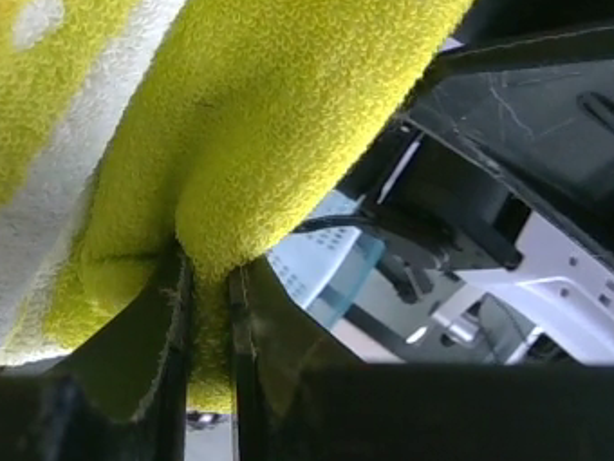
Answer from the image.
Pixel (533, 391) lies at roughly 0.036 m from the camera.
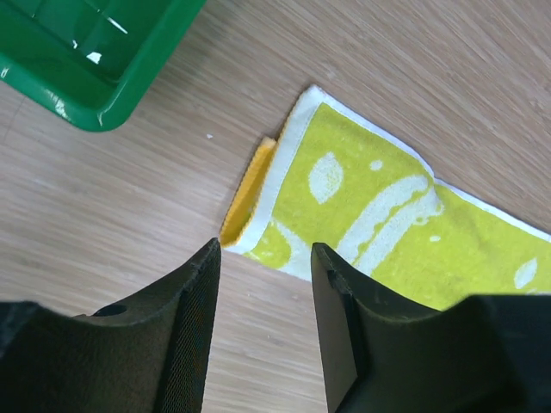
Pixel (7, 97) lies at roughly 0.206 m from the camera.
